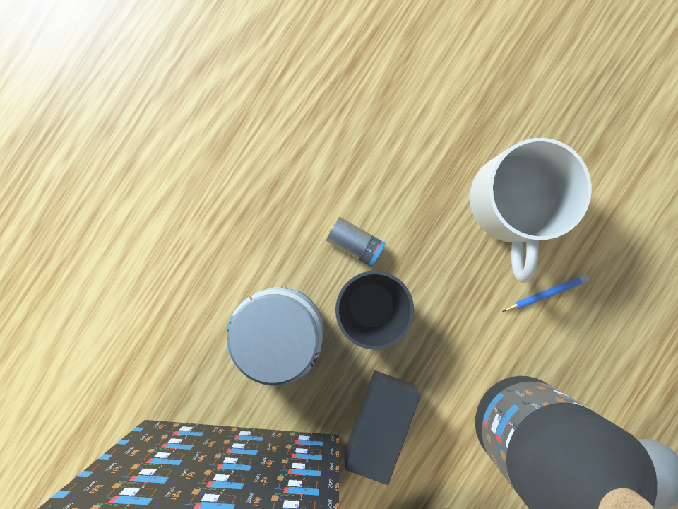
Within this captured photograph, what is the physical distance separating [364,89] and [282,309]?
0.778ft

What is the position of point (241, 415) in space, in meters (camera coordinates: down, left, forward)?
(0.152, 0.093, 0.828)

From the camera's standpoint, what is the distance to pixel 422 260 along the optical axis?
0.828m

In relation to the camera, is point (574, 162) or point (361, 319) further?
point (361, 319)

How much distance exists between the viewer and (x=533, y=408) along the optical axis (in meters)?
0.678

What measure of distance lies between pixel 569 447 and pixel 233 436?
322 millimetres

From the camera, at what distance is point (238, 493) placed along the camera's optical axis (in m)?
0.599

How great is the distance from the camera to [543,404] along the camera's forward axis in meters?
0.680

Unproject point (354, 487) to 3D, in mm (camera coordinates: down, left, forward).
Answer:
(220, -14, 827)

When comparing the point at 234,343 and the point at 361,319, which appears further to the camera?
the point at 361,319

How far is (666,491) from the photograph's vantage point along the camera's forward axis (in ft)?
2.498

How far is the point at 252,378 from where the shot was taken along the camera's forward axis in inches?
28.63

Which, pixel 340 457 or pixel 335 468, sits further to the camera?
pixel 340 457

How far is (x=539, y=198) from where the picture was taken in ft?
2.705

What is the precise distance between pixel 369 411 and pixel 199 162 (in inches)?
11.11

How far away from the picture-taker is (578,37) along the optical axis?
0.829m

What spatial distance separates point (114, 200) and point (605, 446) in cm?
49.7

